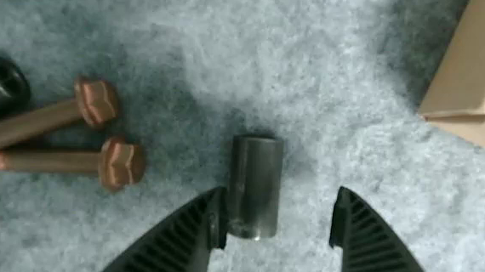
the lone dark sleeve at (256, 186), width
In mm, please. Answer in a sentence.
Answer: A grasp on the lone dark sleeve at (256, 186) requires a jaw opening of about 17 mm.
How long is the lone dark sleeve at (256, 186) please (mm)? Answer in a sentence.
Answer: At its longest, the lone dark sleeve at (256, 186) measures roughly 34 mm.
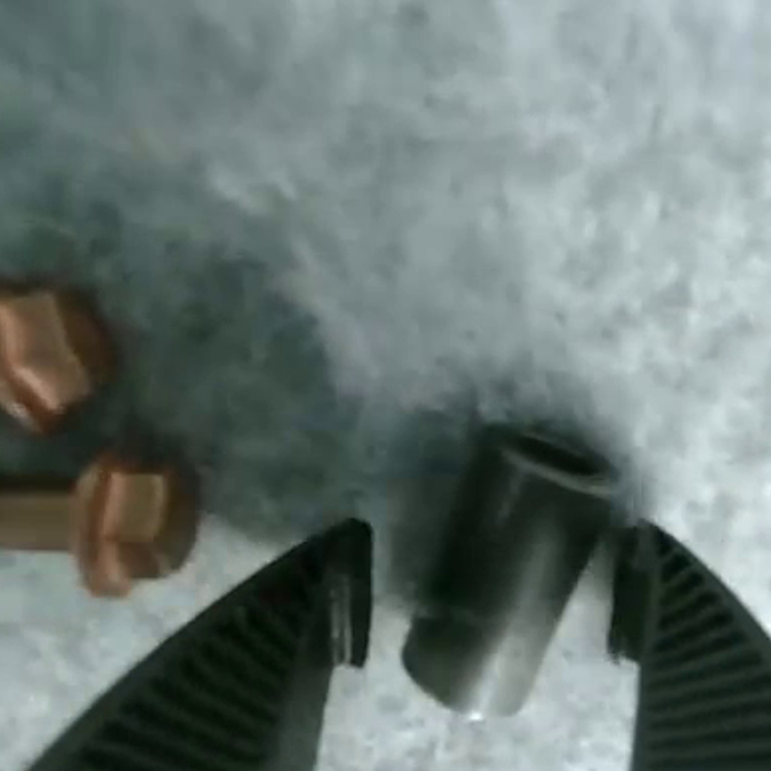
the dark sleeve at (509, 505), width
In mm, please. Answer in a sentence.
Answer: A grasp on the dark sleeve at (509, 505) requires a jaw opening of about 17 mm.
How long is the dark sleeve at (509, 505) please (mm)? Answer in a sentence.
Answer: At its longest, the dark sleeve at (509, 505) measures roughly 36 mm.
